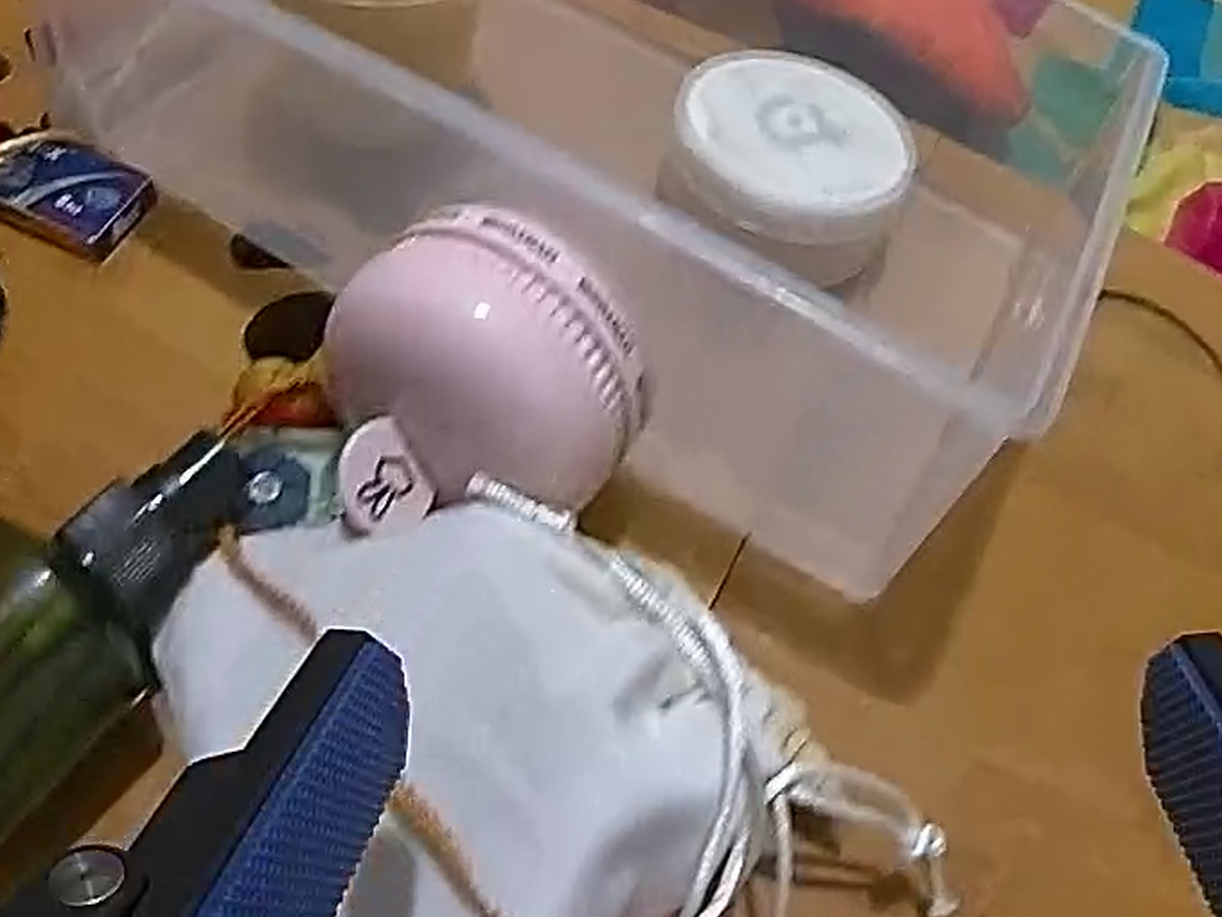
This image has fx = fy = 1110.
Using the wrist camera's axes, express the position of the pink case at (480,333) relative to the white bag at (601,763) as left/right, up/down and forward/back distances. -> 2.5 centimeters to the left, 6.1 centimeters up, 3.6 centimeters forward
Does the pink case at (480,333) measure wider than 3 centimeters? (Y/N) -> Y
